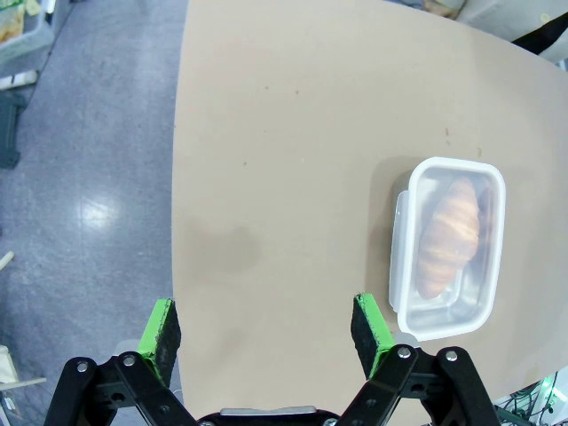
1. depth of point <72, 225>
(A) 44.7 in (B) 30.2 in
A
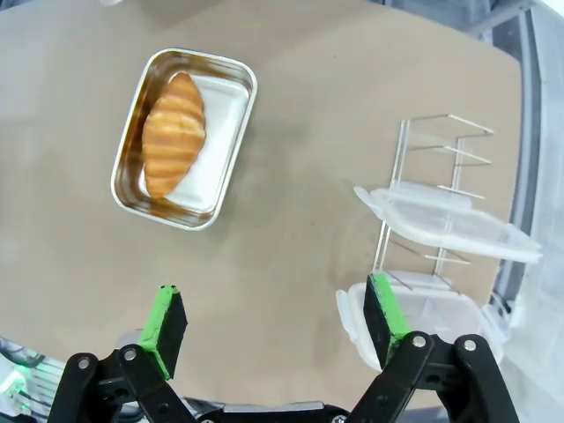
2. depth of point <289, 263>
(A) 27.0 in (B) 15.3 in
B
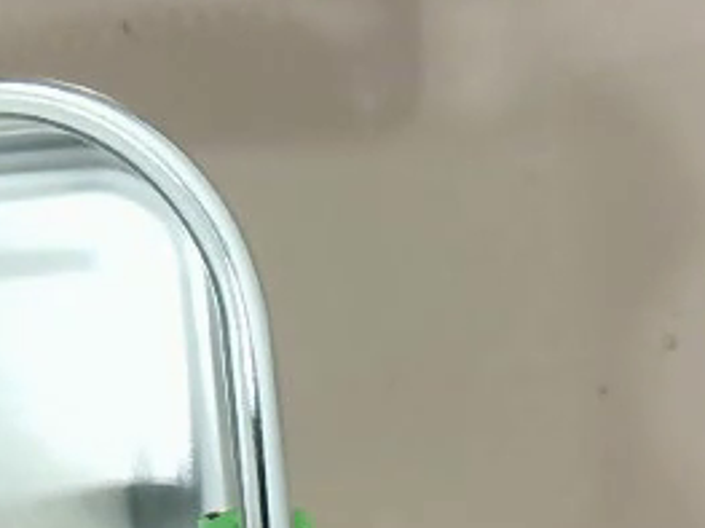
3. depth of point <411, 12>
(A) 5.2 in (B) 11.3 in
B
